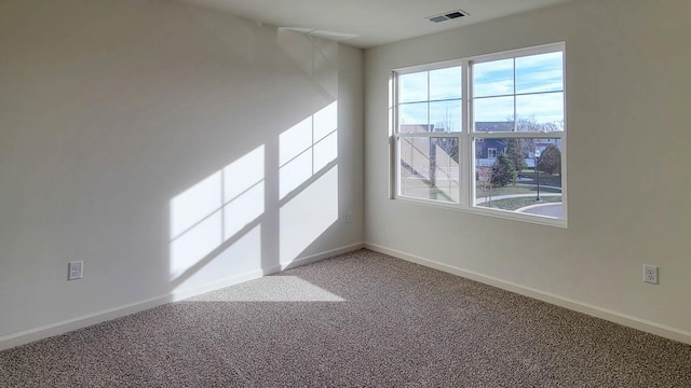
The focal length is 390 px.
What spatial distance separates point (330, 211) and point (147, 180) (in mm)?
1965

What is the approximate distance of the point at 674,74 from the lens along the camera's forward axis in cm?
250

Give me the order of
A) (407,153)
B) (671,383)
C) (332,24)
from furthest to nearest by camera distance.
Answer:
(407,153)
(332,24)
(671,383)

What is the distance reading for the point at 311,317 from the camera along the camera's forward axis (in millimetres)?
2855

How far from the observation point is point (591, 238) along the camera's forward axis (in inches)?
115

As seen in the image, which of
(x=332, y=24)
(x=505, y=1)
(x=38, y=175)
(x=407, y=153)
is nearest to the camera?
(x=38, y=175)

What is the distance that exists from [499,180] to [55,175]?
11.3 ft

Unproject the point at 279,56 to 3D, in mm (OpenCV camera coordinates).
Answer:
(-630, -1307, 3727)

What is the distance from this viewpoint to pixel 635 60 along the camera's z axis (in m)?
2.65

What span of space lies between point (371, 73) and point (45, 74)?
3065 mm

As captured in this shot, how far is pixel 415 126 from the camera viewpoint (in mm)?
4277

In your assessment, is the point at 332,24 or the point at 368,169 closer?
the point at 332,24

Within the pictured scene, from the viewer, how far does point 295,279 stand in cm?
366

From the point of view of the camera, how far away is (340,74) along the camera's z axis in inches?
170

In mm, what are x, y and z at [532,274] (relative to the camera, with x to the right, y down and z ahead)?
(1558, 669, 3266)

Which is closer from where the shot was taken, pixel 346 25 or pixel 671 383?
pixel 671 383

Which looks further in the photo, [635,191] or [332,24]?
[332,24]

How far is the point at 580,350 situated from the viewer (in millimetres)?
2377

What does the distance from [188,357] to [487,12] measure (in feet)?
11.0

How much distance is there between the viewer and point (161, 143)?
3008 mm

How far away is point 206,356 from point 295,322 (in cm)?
65

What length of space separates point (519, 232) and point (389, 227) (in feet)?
4.99

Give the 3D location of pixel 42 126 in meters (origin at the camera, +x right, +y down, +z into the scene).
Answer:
(-1.91, -0.43, 2.47)
